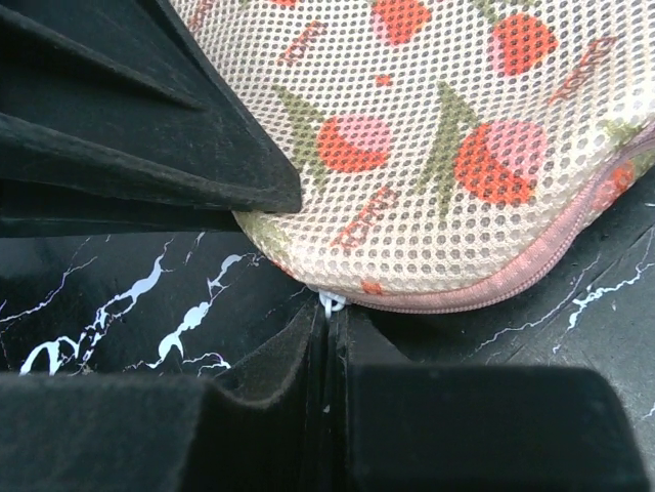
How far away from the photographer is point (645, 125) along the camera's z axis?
9.1 centimetres

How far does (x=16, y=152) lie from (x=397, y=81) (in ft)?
0.334

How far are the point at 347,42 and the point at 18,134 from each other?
107 millimetres

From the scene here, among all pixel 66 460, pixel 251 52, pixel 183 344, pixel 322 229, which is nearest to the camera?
pixel 66 460

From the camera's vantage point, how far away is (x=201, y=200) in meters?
0.110

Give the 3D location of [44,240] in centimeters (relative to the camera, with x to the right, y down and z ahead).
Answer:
(-14.9, -0.3, 24.2)

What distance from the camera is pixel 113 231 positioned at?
13.2 centimetres

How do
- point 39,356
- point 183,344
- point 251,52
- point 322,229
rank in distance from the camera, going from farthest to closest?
point 39,356 > point 183,344 > point 251,52 > point 322,229

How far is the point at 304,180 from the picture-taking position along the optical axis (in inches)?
5.24

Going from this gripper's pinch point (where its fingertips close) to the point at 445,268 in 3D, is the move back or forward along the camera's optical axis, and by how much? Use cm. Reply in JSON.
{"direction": "back", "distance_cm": 4.4}

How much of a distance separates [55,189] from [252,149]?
5.2 centimetres

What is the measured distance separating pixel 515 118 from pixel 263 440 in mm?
101

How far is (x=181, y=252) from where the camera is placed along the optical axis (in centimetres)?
20.2

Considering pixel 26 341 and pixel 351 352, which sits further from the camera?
pixel 26 341

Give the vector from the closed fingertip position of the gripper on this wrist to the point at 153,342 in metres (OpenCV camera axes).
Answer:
(-0.074, 0.022, 0.040)

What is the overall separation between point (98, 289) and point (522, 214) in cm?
19.2

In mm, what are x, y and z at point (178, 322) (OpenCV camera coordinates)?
(-61, 32, 188)

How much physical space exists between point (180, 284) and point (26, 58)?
4.69 inches

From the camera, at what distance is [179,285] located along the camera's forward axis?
19.5cm

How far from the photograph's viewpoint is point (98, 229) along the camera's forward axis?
5.06 inches

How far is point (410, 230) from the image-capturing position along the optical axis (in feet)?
0.366

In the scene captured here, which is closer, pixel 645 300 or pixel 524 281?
pixel 524 281

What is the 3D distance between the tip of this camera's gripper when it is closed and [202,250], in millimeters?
76

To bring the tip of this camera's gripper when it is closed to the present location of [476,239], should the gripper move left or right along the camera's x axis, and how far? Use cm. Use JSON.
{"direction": "right", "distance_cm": 3.4}

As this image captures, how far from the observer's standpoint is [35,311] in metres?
0.224

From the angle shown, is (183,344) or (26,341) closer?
(183,344)

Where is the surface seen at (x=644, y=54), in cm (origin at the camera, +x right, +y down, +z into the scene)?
(7.2, -4.3, 9.6)
